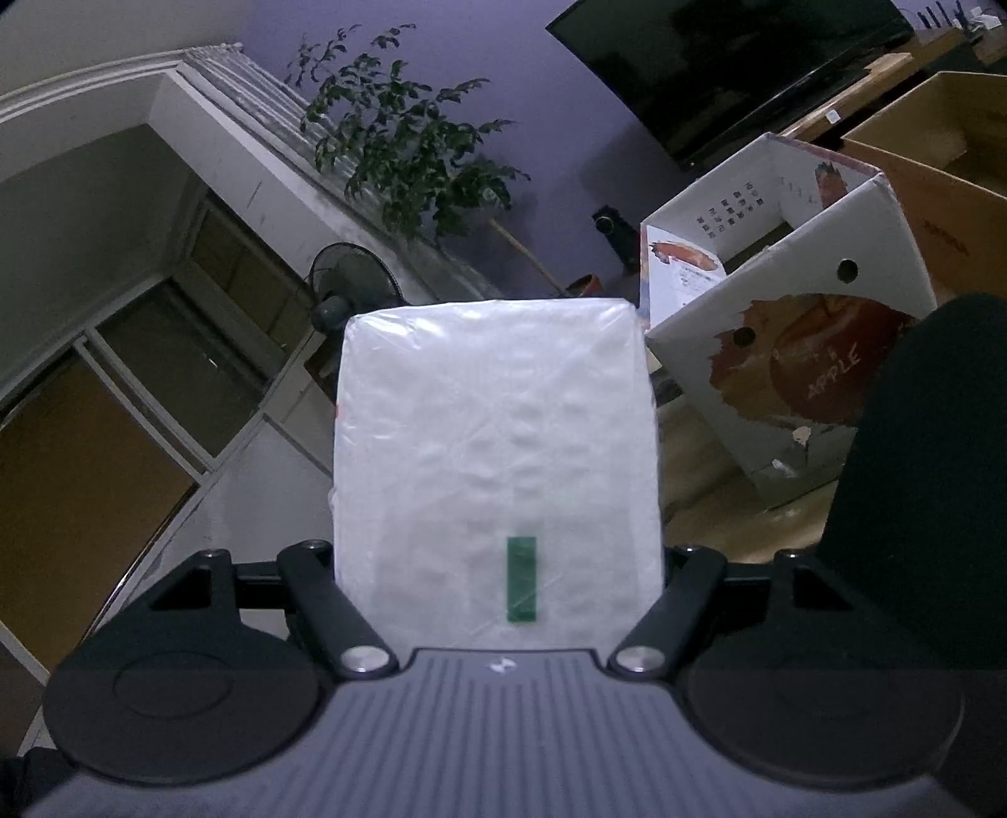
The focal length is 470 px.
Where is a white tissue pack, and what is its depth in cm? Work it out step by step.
Location: (498, 515)
Opposite edges: (334, 485), (657, 478)
Apparent size = √((657 - 334)² + (485 - 478)²) = 323 px
Actual size ≈ 6.5 cm
Distance = focal length × actual size / apparent size = 470 × 6.5 / 323 = 9.5 cm
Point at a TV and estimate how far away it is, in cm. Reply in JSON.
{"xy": [711, 75], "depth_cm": 105.9}
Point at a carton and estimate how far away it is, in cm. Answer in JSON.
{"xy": [778, 353], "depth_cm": 27.9}
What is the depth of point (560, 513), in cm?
8.8
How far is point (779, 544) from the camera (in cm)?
33.9
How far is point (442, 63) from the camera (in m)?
1.440
